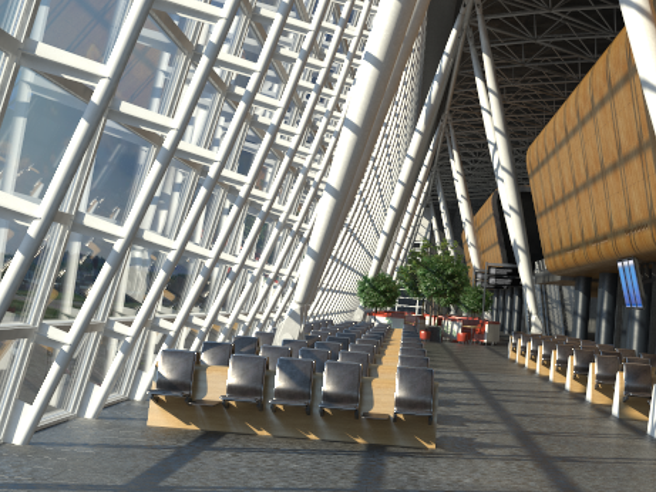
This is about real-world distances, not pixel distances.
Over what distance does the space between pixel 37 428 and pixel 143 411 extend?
279cm

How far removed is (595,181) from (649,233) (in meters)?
6.22

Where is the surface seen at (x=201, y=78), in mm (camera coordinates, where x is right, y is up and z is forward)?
(-1183, 1552, 11705)

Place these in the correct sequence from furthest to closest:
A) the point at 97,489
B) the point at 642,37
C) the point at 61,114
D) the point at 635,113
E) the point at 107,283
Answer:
the point at 635,113 → the point at 642,37 → the point at 107,283 → the point at 61,114 → the point at 97,489

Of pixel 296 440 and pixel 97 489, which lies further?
pixel 296 440

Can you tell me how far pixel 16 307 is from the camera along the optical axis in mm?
11139

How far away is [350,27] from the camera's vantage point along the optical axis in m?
28.0

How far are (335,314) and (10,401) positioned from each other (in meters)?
45.8

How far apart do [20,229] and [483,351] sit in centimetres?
3587

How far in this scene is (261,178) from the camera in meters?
23.6

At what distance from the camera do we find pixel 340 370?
14.1 m

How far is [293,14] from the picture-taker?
2127 cm

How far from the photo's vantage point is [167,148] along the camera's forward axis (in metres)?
11.7

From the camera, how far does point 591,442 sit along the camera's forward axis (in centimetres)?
1574

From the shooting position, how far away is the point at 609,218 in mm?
33656

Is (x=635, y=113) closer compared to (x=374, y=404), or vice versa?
(x=374, y=404)

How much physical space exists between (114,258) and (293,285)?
744 inches

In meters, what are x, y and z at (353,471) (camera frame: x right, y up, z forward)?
(0.23, -2.09, 11.55)

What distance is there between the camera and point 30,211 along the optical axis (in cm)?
905

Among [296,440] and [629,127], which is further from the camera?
[629,127]

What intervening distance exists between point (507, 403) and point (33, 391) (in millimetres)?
10760

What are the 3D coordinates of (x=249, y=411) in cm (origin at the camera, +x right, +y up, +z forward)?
(-89, -188, 1410)

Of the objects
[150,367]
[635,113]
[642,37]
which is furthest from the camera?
[635,113]
